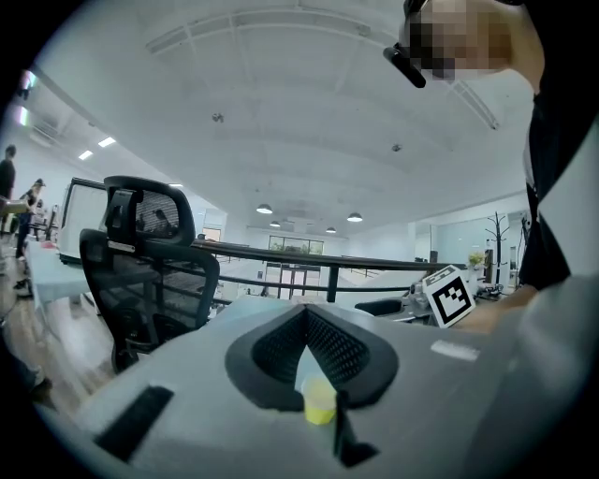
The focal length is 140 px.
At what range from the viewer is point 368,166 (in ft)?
11.839

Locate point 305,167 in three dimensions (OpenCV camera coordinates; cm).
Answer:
(6.1, -213.7, 410.3)

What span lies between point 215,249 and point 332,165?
3928 millimetres

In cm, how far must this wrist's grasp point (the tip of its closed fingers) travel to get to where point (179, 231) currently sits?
42.0

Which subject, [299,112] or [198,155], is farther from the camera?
[198,155]

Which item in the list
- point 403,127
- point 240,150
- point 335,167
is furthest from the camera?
point 335,167

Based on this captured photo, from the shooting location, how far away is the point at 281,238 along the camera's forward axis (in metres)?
6.235

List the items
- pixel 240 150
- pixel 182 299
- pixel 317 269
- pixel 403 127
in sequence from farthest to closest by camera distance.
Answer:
1. pixel 317 269
2. pixel 240 150
3. pixel 403 127
4. pixel 182 299

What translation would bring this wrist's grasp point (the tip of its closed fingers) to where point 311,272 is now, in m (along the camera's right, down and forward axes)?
(0.438, 2.037, 8.006)

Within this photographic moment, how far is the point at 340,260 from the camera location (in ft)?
3.246

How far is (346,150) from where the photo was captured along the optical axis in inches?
123.78

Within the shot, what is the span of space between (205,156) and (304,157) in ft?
8.544

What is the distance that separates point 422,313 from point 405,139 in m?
3.784

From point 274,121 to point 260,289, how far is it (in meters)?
6.561

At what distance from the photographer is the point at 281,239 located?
6.230m

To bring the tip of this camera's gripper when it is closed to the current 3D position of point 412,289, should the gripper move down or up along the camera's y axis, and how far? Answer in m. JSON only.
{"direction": "down", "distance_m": 0.044}

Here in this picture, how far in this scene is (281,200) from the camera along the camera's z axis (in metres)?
5.384

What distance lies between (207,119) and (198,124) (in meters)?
0.219

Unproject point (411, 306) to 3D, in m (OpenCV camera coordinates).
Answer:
(0.186, 0.120, 0.195)

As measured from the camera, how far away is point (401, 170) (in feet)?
11.221

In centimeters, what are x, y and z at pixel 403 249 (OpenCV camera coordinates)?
(329.0, 40.4, 407.9)

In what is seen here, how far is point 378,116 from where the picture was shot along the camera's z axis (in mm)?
2015

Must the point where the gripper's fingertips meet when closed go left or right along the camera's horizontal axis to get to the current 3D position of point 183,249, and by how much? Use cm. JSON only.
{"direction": "left", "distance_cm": 32.3}

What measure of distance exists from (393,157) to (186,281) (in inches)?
172.08

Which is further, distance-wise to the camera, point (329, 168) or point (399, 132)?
point (329, 168)

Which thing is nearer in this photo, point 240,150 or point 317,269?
point 240,150

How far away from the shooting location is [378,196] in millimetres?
5017
